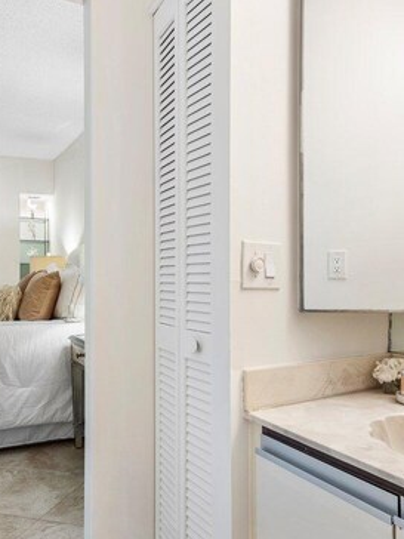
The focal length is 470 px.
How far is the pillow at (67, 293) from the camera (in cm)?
348.4
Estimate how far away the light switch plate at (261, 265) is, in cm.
126.2
